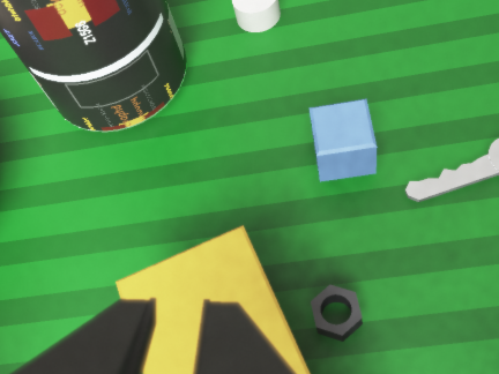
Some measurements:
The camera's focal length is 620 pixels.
The lateral shift required before the jaws line up with the cap located at <257, 5> is 1.6 cm to the right.
Relative to where the gripper currently aims, the can located at <71, 4> lies 4.9 cm to the left and 5.0 cm up.
Laterally, the key located at <486, 166> lies away from the gripper tips by 10.3 cm to the right.
For pointing at the block located at <179, 319>, the required shift in the wrist image is down.
From the end effector fingertips to the block located at <343, 140> it is 13.9 cm.
